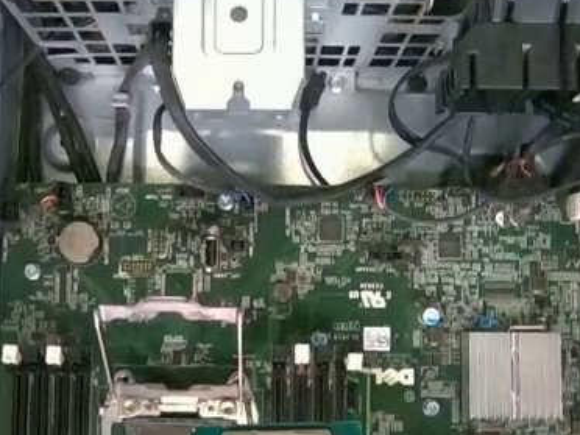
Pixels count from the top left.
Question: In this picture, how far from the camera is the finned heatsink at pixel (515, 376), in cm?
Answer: 29.1

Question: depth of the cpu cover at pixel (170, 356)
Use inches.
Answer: 11.5

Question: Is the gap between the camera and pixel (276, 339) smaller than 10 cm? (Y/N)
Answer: N

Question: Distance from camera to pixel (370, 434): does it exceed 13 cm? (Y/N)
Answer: Y

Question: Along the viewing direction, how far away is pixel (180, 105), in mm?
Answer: 242

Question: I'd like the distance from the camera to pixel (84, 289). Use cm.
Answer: 29.4

